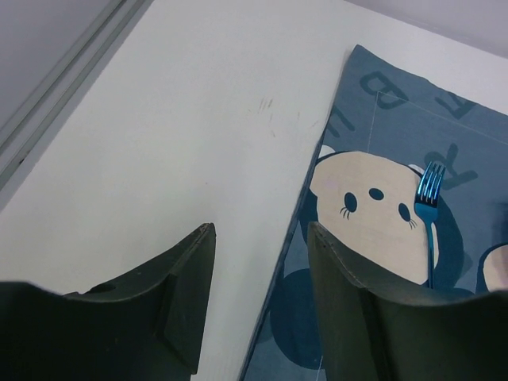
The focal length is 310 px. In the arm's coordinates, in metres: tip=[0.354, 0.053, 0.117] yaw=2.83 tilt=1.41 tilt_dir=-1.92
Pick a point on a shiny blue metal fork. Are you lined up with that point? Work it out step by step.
Shiny blue metal fork: pixel (429, 214)
Going straight down, the gripper lands at: (233, 284)
Error right in the picture ~ 0.187 m
Error up in the picture ~ 0.075 m
Picture right, in the arm's axes = (cos(yaw), sin(yaw)) = (cos(2.83), sin(2.83)) = (-0.952, 0.307)
Picture up, in the arm's axes = (-sin(yaw), cos(yaw)) = (-0.307, -0.952)
Move = error right * picture right + error up * picture up = 0.187 * (-0.952, 0.307) + 0.075 * (-0.307, -0.952) = (-0.201, -0.014) m
Goal = tip + move = (0.354, 0.053) + (-0.201, -0.014) = (0.153, 0.039) m
Distance to move = sqrt((-0.201)**2 + (-0.014)**2) = 0.201 m
Lined up (within 0.02 m)? 0.201 >= 0.02, so no
